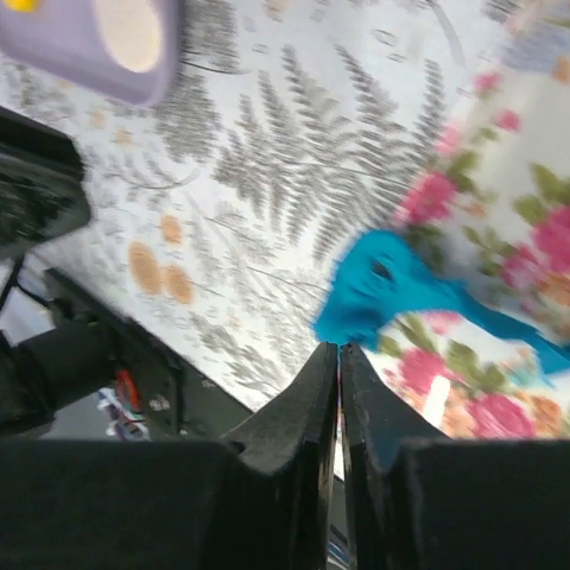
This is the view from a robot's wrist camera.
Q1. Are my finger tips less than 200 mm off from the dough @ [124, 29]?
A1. no

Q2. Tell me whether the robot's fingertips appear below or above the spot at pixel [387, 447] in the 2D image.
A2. In the 2D image, the robot's fingertips are above the spot at pixel [387, 447].

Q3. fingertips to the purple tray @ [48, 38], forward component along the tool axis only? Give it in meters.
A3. Something like 0.262 m.

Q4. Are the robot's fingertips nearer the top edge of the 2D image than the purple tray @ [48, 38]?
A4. No.

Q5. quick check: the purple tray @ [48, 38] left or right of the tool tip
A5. Left, as far as I can tell.

